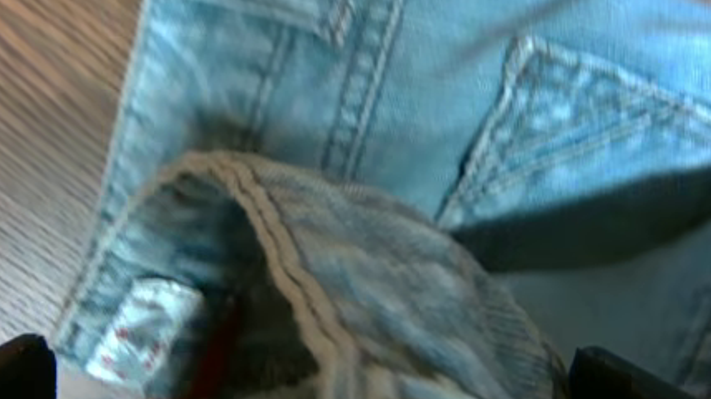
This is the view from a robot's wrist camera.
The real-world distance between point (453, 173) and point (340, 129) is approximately 3.8 centimeters.
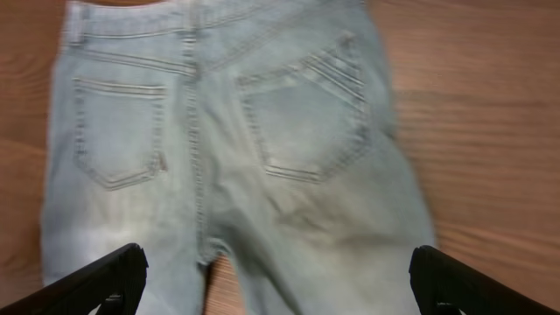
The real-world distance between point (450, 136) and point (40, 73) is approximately 51.5 centimeters.
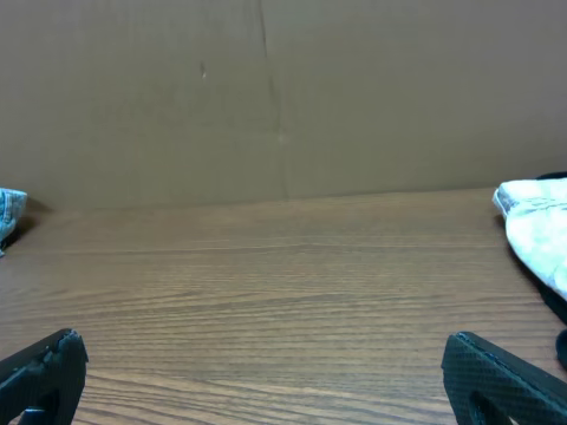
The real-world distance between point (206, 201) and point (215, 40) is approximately 26.7 centimeters.
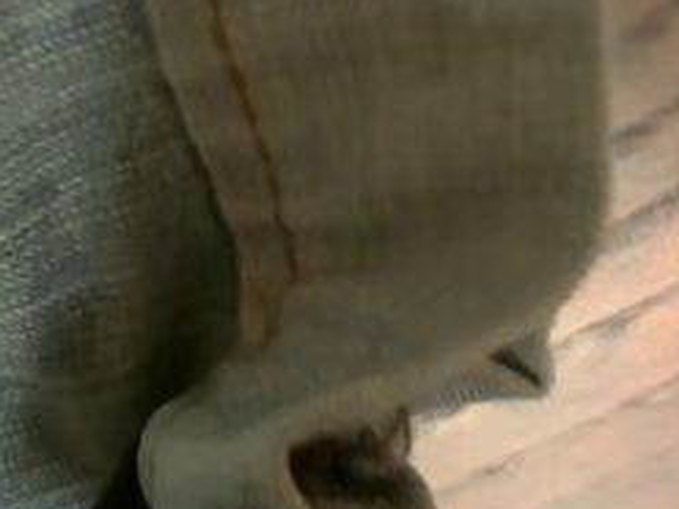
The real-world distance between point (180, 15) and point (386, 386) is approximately 3.6 centimeters.
